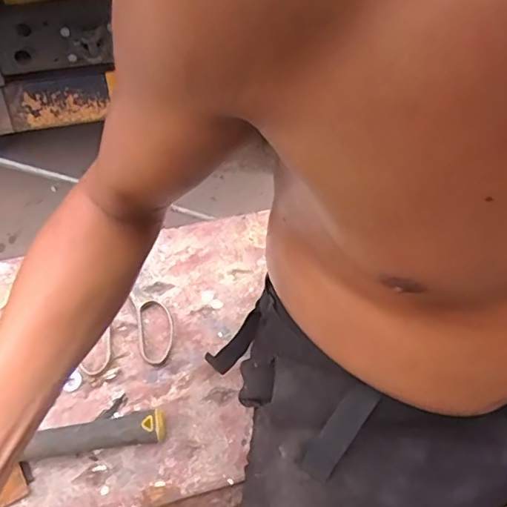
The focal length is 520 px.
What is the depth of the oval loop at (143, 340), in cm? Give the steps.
Endpoints: (155, 300), (155, 367)
Real size ≈ 8.0 cm
Apparent size = 367 - 300 = 67 px
Depth = focal length · real size / apparent size = 520 · 8.0 / 67 = 62.1 cm
